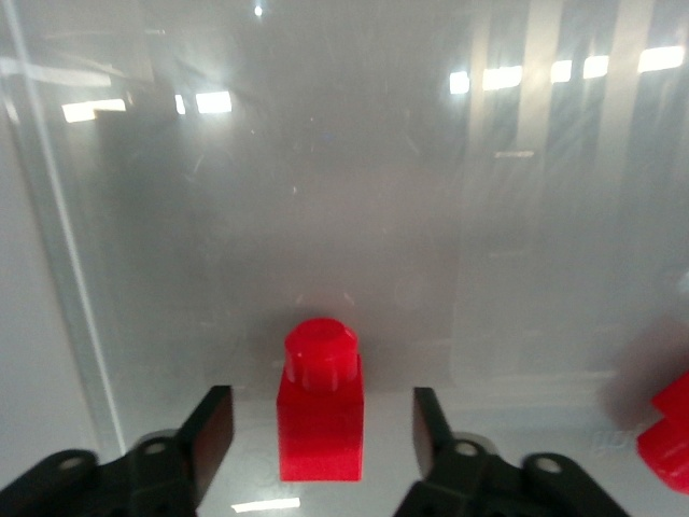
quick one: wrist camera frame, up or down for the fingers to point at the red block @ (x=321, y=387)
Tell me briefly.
Up, in the image.
